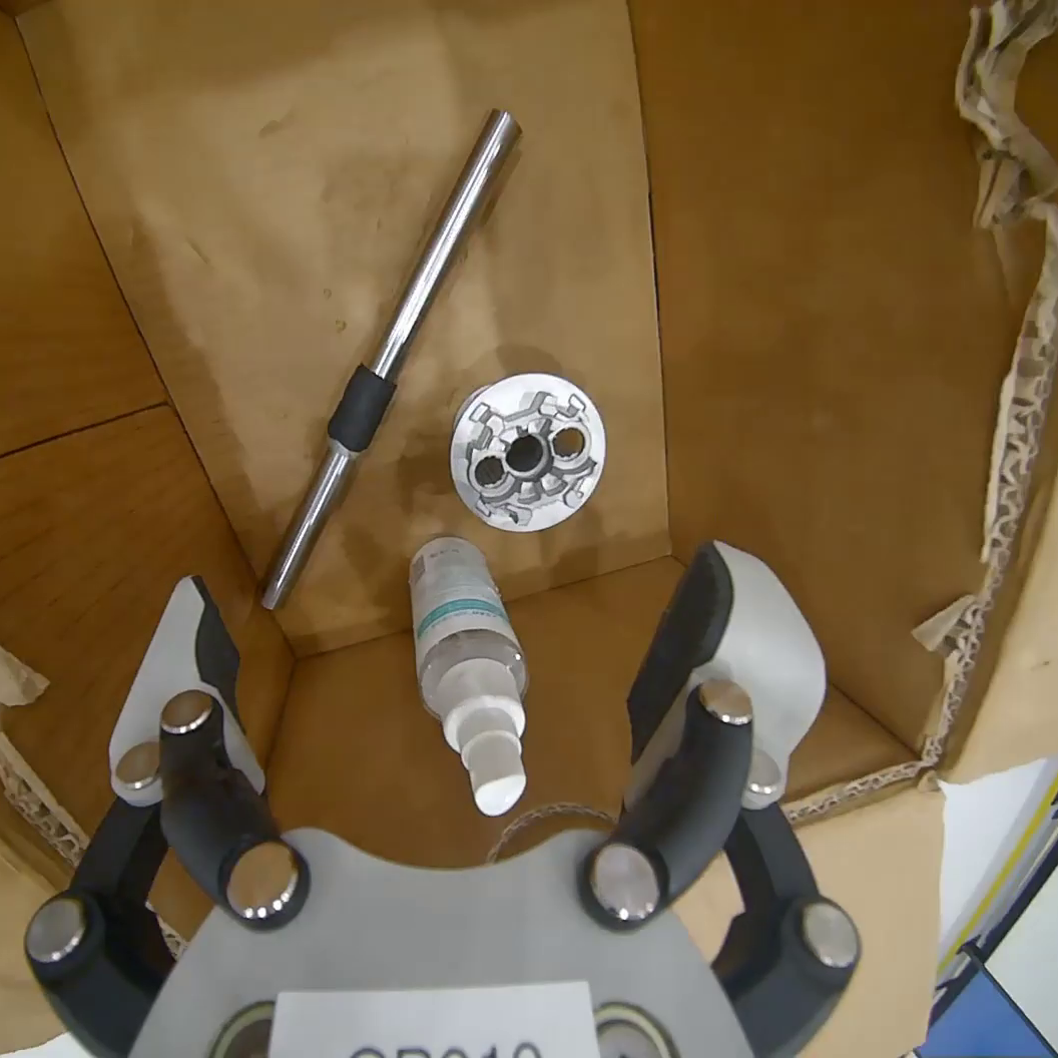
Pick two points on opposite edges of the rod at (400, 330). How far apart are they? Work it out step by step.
Physical span ≈ 24.6 cm
Edge pixels: (263, 606), (509, 113)
Apparent span = √((509 − 263)² + (606 − 113)²) = 551 px
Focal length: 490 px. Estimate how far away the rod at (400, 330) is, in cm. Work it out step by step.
Distance from the camera = focal length × physical span ÷ apparent span = 490 × 24.6 ÷ 551 = 21.9 cm
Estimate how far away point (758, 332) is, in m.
0.170
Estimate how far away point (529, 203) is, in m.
0.200
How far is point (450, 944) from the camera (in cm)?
5.9
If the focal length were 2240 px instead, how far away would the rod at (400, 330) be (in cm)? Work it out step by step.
Distance from the camera = focal length × physical span ÷ apparent span = 2240 × 24.6 ÷ 551 = 100.0 cm
